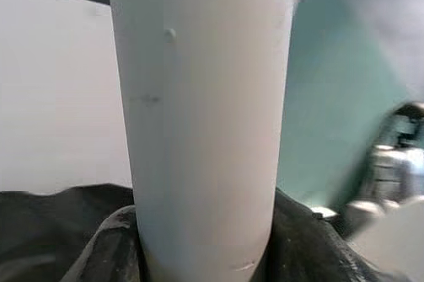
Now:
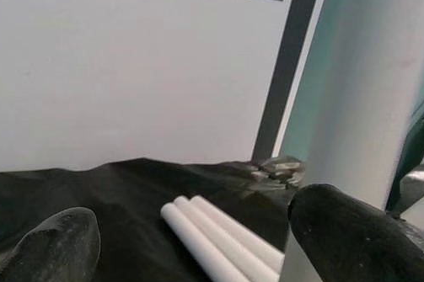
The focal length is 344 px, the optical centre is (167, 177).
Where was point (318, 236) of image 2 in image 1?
on the gripper
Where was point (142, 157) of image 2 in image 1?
[108, 183]
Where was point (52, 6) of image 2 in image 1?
[25, 29]
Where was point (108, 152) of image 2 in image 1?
[73, 177]
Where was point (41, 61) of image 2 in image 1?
[9, 82]
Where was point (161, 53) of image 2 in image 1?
hidden
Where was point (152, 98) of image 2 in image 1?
[121, 124]
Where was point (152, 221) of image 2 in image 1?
hidden
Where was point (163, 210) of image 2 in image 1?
hidden
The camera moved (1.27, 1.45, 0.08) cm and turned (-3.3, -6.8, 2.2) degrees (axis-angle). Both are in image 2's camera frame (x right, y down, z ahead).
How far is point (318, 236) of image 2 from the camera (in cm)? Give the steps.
Same point in image 1: it moves with the camera, so can't triangulate
Depth ≈ 8.9 cm
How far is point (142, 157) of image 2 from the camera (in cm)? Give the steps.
Same point in image 1: (108, 183)
Lens distortion: small
Corrected for the turn = (108, 183) rotated by (3.3, 6.8, -2.2) degrees = (149, 165)
Disparity in y = 165 − 157 = 8 px, too small to triangulate
Depth ≈ 66.3 cm
